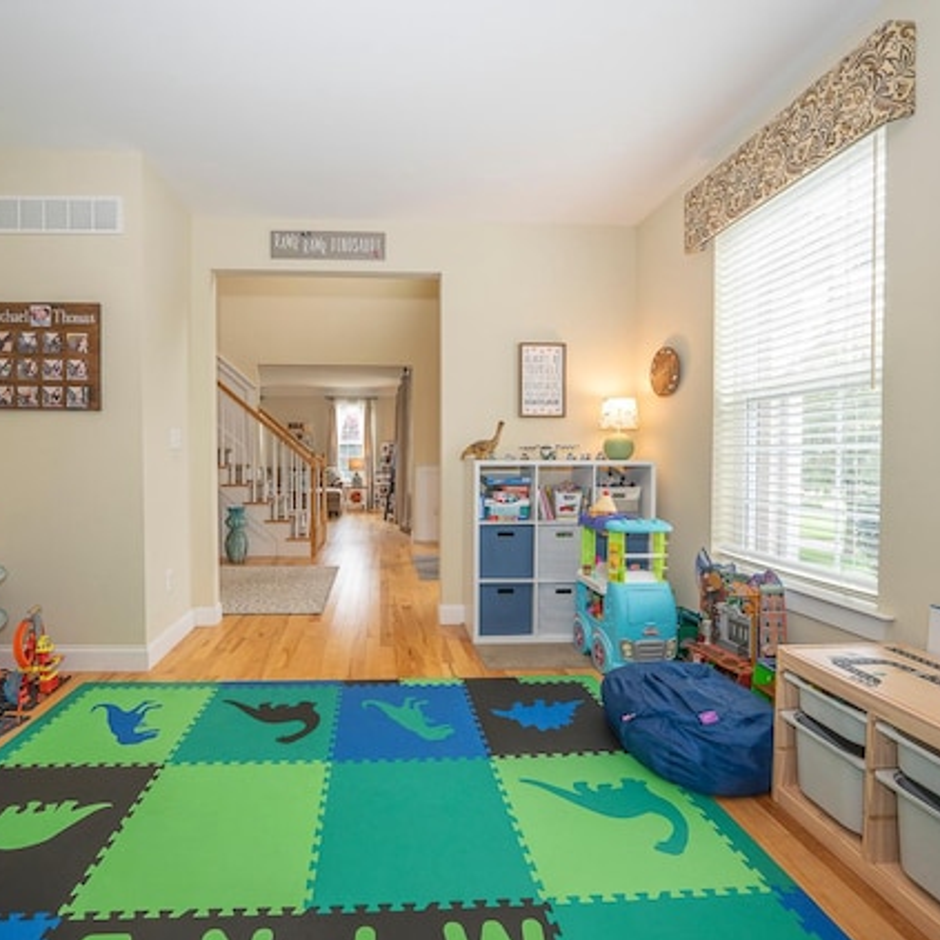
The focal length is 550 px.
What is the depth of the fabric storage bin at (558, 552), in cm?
345.9
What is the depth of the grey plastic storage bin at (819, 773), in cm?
164.4
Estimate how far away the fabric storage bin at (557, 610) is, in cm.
346.9
